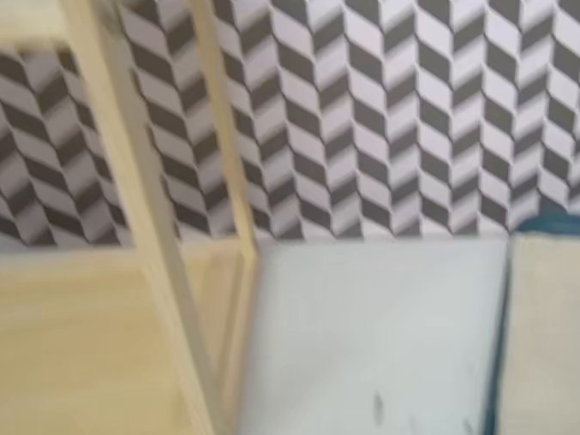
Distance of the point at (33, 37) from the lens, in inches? 8.4 inches from the camera.
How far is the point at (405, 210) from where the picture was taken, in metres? Around 0.483 metres.
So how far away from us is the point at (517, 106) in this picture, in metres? It's about 0.427 metres away.
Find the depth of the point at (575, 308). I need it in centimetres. 33.3 centimetres from the camera.
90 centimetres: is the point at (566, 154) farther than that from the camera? nope
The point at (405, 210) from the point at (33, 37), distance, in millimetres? My estimate is 330 millimetres.
